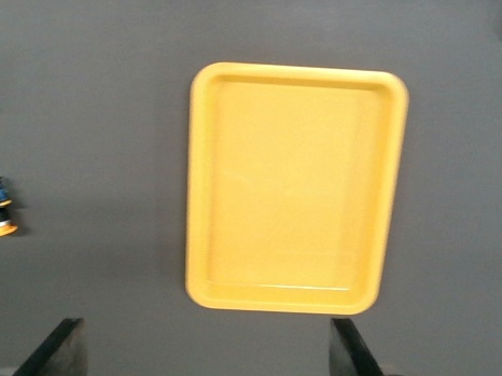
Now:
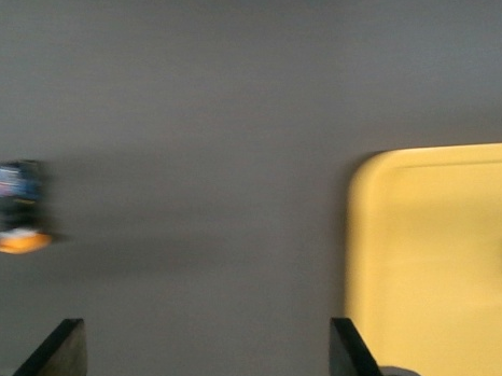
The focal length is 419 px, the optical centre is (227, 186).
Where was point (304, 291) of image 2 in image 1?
[160, 169]
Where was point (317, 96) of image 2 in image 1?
[172, 25]
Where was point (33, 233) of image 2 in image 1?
out of view
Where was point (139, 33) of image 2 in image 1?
out of view
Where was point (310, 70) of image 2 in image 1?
[169, 7]
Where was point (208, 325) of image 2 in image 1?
[90, 190]
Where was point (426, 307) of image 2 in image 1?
[245, 191]
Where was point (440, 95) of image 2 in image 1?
[254, 34]
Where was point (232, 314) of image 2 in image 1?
[108, 182]
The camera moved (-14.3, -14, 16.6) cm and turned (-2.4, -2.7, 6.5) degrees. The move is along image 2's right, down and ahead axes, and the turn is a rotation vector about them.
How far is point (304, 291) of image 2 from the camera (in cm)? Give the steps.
Same point in image 1: (160, 169)
Lens distortion: small
Without the rotation = (160, 169) rotated by (2.4, 2.7, -6.5) degrees = (177, 158)
Parallax in y = 158 - 291 = -133 px
Pixels from centre = 158 - 186 = -28 px
Depth = (focal length * move down - pixels from centre * move ahead) / parallax = (419 * (-14) - (-28) * 16.6) / (-133) = (-5866 - (-464.8)) / (-133) = -5401.2 / (-133) = 40.6 cm
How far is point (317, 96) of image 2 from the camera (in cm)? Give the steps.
Same point in image 1: (172, 25)
Lens distortion: small
Without the rotation = (172, 25) rotated by (2.4, 2.7, -6.5) degrees = (172, 12)
Parallax in x = 172 - 317 = -145 px
Pixels from centre = 172 - 227 = -55 px
Depth = (focal length * move right - pixels from centre * move ahead) / parallax = (419 * (-14.3) - (-55) * 16.6) / (-145) = (-5991.7 - (-913)) / (-145) = -5078.7 / (-145) = 35.0 cm
